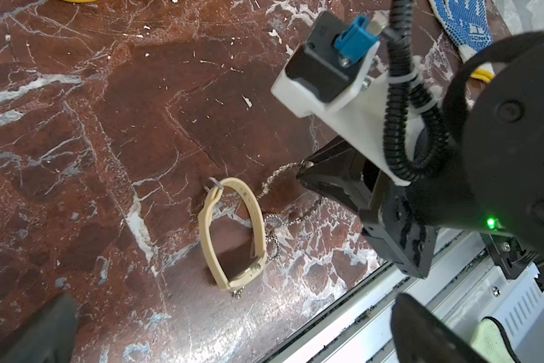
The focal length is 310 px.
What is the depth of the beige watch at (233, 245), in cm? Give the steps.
Physical size ≈ 7.8 cm
Opposite edges: (225, 178), (239, 289)
Size in pixels = √((239 - 225)² + (289 - 178)²) = 112 px
Depth = focal length · physical size / size in pixels = 310 · 7.8 / 112 = 21.6 cm
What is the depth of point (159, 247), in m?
0.223
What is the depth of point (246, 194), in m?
0.253
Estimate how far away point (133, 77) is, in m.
0.255
